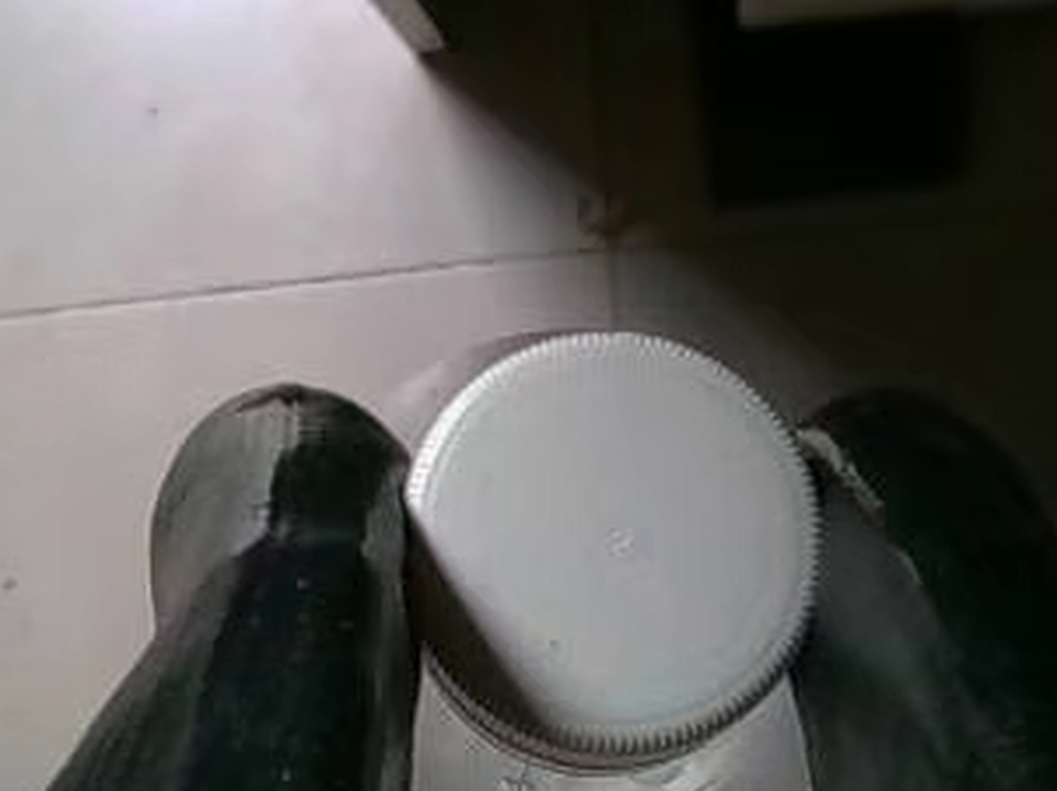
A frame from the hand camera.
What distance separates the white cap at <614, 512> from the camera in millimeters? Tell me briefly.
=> About 91 millimetres.
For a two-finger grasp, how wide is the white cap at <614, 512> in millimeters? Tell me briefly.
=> 26 millimetres wide.
